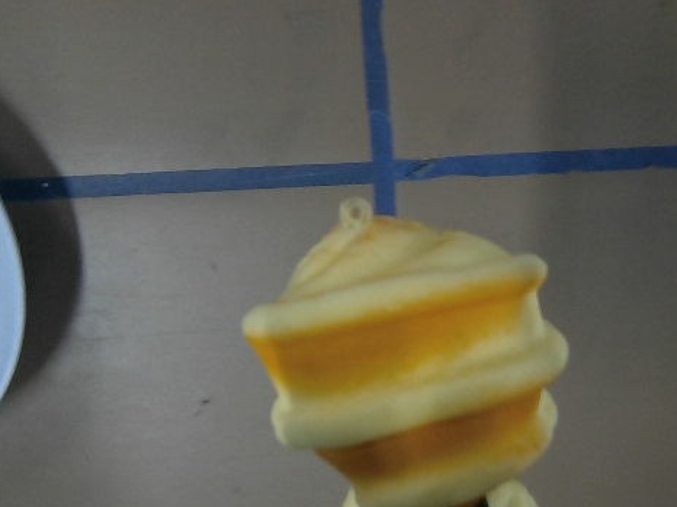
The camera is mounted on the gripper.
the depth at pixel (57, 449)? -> I'd estimate 339 millimeters.
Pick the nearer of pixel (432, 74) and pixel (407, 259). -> That's pixel (407, 259).
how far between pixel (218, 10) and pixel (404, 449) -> roughly 223 millimeters
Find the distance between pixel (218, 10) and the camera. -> Looks like 284 millimeters.
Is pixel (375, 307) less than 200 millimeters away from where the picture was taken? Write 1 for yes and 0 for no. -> 1
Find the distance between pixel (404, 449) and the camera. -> Depth: 116 millimeters.
